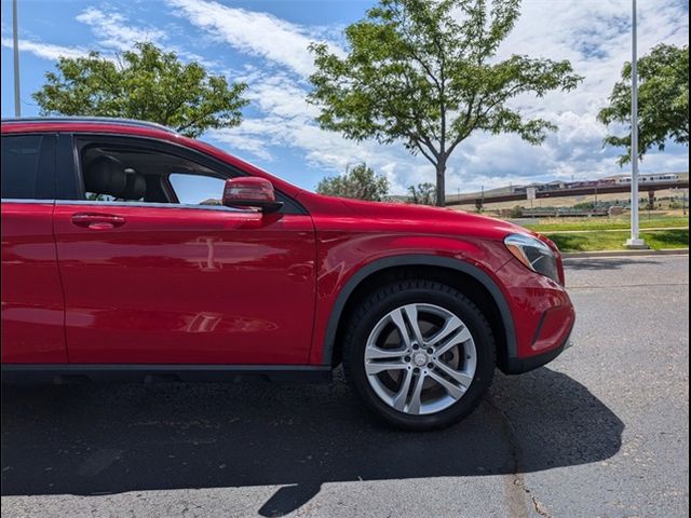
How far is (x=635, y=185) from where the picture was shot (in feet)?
49.0

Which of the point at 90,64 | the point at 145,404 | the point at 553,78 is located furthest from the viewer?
the point at 90,64

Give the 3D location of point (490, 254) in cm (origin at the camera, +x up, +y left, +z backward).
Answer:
(3, -81, -290)

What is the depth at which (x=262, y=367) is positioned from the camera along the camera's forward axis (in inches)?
111

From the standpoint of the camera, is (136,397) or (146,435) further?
(136,397)

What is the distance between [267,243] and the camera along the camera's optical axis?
109 inches

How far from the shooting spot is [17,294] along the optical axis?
2695mm

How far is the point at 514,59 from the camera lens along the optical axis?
1382 centimetres

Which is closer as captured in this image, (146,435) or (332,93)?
(146,435)

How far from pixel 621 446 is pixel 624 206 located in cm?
4804

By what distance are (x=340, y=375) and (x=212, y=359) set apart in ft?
4.36

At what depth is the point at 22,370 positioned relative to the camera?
275cm

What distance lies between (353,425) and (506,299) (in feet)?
3.75

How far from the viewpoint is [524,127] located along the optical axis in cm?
1498

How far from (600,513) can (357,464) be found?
109 centimetres

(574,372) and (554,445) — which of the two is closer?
(554,445)

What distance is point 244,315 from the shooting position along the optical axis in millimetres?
2773

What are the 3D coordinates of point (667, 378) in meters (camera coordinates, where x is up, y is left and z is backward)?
(-0.86, -2.34, -3.77)

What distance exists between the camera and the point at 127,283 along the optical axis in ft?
8.87

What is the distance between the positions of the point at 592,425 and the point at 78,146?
11.0 feet

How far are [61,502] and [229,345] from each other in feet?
3.30

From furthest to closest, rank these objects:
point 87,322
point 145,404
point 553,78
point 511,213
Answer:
point 511,213 → point 553,78 → point 145,404 → point 87,322

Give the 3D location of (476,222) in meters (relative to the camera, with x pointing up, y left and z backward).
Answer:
(0.21, -0.77, -3.03)
